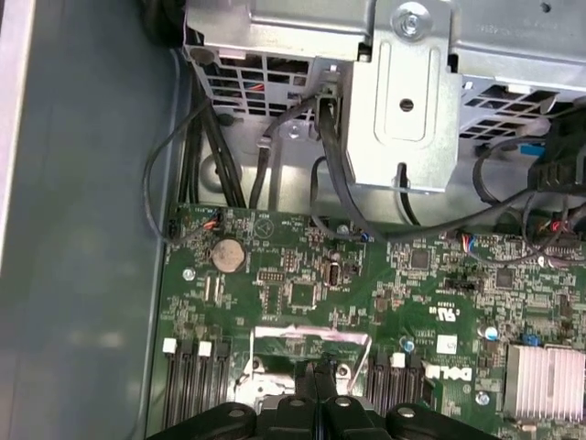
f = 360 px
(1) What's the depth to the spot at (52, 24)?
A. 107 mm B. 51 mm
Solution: A
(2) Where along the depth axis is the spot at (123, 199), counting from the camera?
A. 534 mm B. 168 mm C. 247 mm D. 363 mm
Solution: B
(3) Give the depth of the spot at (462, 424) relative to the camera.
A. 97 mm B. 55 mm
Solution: A
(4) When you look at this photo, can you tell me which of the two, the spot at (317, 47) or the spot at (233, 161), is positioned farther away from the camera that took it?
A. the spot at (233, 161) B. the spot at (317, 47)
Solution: A
